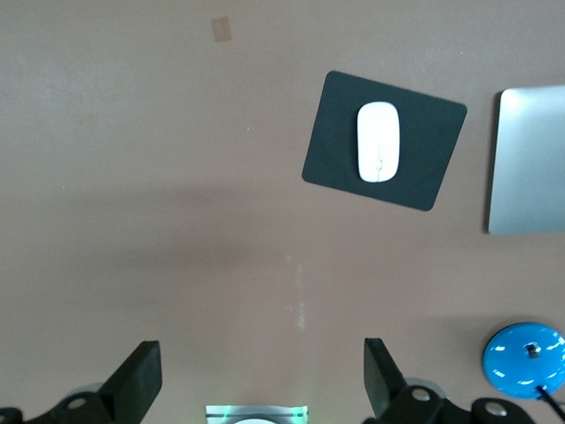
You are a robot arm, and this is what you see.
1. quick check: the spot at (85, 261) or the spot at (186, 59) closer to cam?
The spot at (186, 59)
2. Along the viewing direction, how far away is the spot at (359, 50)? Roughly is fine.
48 cm
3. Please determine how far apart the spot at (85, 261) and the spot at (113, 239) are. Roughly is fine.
7 cm
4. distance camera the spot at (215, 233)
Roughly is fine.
56 cm
